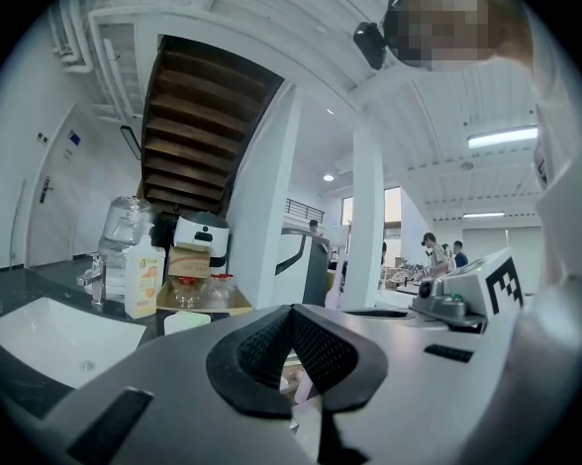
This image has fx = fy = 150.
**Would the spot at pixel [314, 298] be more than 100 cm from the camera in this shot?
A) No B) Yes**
B

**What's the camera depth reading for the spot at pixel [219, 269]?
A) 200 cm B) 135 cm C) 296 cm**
B

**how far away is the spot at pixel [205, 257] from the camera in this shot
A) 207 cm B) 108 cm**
B

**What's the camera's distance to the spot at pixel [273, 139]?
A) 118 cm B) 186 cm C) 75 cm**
A

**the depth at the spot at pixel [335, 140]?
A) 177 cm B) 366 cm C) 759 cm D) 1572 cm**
B

